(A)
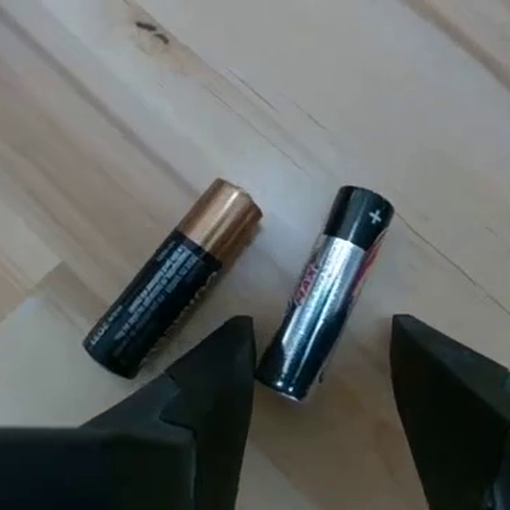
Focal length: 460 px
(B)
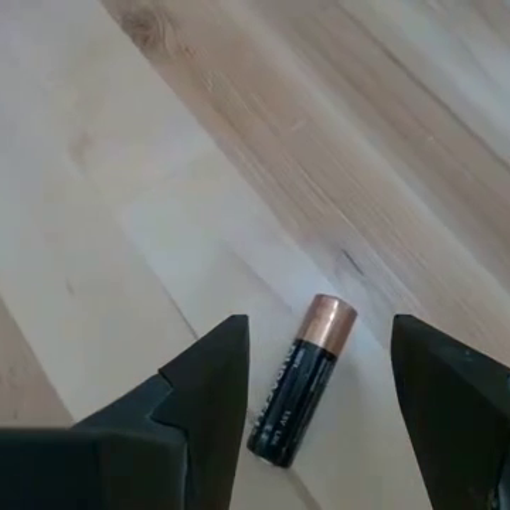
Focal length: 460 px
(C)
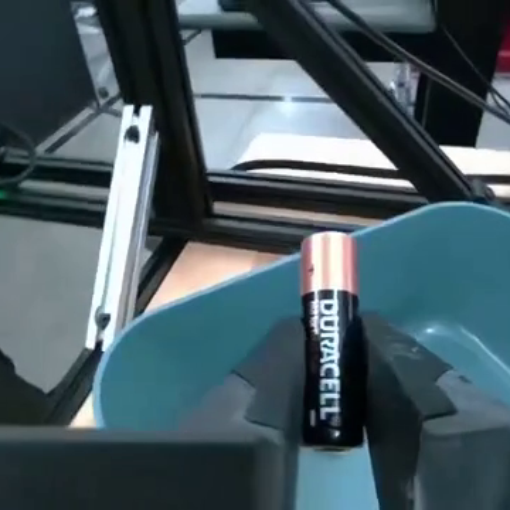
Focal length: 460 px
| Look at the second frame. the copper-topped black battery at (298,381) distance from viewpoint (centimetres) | 12.8 |
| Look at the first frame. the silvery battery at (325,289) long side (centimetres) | 5.0 |
